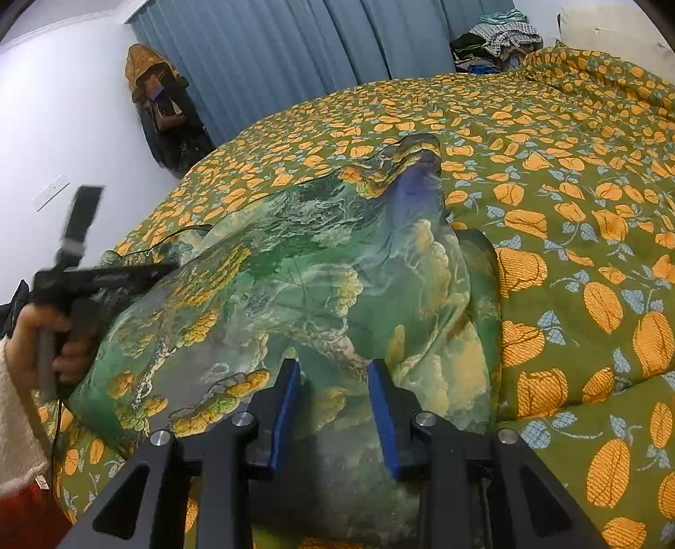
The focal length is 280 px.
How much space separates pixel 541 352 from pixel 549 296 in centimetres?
4.4

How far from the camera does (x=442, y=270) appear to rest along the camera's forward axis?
13.6 centimetres

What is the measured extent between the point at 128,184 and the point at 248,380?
7.742 ft

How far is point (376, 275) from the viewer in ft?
0.48

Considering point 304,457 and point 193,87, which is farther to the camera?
point 193,87

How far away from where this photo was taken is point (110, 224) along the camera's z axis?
1531 millimetres

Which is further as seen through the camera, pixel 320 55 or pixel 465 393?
pixel 320 55

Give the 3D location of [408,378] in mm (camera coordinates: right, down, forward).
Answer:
(31, 45, 112)

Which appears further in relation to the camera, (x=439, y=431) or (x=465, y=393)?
(x=465, y=393)

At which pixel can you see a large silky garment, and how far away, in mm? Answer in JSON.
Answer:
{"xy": [319, 274], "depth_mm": 159}

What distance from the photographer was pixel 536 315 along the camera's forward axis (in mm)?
138

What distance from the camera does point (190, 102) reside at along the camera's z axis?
1.84 meters

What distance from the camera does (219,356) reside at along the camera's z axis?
0.14 m

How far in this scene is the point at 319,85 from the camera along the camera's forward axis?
1.86m

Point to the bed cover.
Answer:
(585, 205)

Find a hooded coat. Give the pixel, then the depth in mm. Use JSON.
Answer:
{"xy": [157, 98], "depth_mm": 1459}

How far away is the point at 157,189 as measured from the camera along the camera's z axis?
1931mm

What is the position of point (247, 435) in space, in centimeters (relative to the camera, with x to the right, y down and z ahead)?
(-2.6, 4.6, 6.8)

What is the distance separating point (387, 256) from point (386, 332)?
0.150 feet

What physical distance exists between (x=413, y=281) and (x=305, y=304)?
2.28 inches
